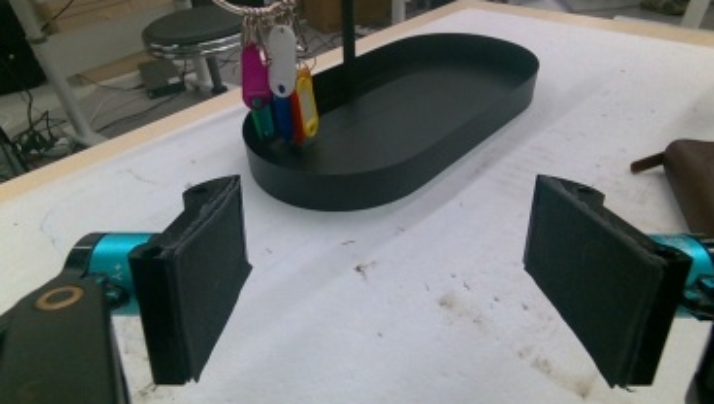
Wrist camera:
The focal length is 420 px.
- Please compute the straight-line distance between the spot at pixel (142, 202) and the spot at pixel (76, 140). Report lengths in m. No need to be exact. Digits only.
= 1.6
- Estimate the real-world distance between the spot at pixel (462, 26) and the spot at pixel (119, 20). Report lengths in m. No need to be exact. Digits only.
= 1.5
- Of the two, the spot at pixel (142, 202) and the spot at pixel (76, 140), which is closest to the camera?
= spot at pixel (142, 202)
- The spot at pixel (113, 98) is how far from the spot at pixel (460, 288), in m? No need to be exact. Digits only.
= 2.3
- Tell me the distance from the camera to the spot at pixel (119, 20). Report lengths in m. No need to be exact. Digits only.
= 1.6
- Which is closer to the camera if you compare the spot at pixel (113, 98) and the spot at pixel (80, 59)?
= spot at pixel (80, 59)
